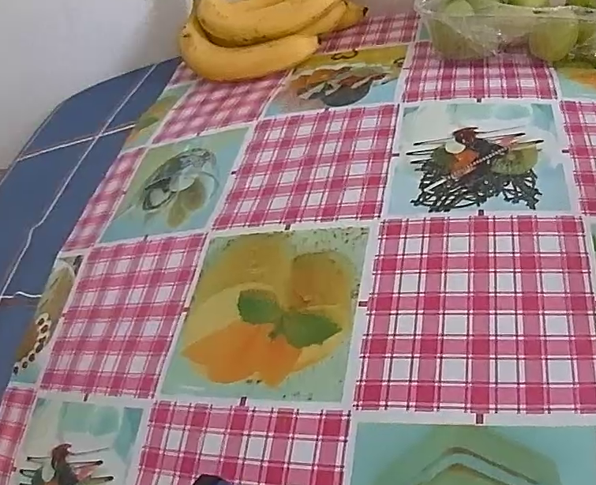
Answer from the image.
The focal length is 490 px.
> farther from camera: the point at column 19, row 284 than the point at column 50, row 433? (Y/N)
Y
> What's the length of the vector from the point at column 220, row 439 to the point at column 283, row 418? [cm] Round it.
4 cm
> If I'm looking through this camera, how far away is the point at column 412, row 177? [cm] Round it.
32 cm
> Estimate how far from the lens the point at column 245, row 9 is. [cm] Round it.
49 cm
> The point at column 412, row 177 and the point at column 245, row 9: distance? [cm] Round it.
31 cm
